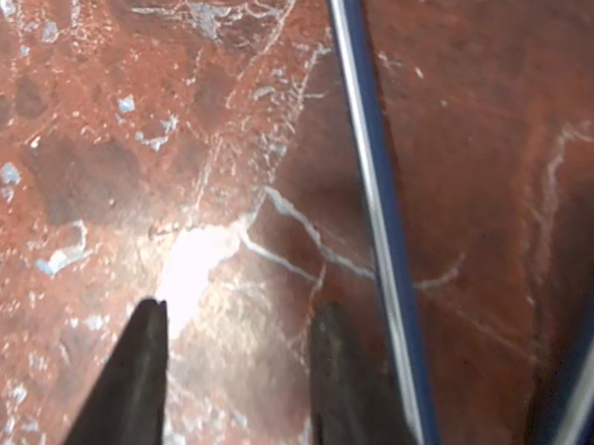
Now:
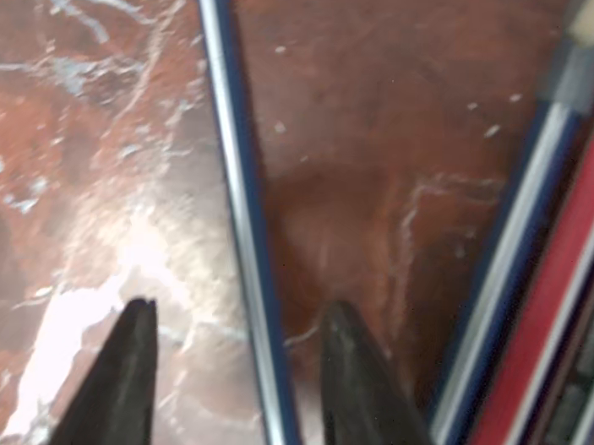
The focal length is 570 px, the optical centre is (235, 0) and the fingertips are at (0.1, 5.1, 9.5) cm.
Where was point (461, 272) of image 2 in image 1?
out of view
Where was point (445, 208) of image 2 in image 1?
[593, 155]
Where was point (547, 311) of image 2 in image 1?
out of view
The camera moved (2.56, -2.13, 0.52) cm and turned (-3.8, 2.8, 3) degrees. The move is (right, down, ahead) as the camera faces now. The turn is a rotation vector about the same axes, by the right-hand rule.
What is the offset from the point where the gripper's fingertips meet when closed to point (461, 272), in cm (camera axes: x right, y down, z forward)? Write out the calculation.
Match in image 1: out of view, so can't triangulate
Estimated depth ~ 11.3 cm
Right of the camera ~ 4.5 cm
Down from the camera ~ 5.0 cm
Offset = (right, down, depth) - fingertips = (4.5, 5.0, 11.3) - (0.1, 5.1, 9.5) = (4.4, -0.1, 1.8) cm
Would the fingertips close on that exact spot? no
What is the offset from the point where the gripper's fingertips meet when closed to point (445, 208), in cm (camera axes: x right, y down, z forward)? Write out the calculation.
Match in image 1: (593, 155)
Lens distortion: small
Without the rotation = (593, 155) rotated by (3.8, -2.8, -3) degrees = (557, 94)
Shift in y = 94 - 208 = -114 px
Pixels from centre = 94 - 0 = 94 px
Depth = (focal length * move down - pixels from centre * move ahead) / shift = (570 * (-2.13) - 94 * 0.52) / (-114) = (-1214.1 - 48.88) / (-114) = -1262.98 / (-114) = 11.1 cm
Right of the camera ~ 4.1 cm
Down from the camera ~ 3.8 cm
Offset = (right, down, depth) - fingertips = (4.1, 3.8, 11.1) - (0.1, 5.1, 9.5) = (4.0, -1.3, 1.6) cm
Would the fingertips close on that exact spot? no
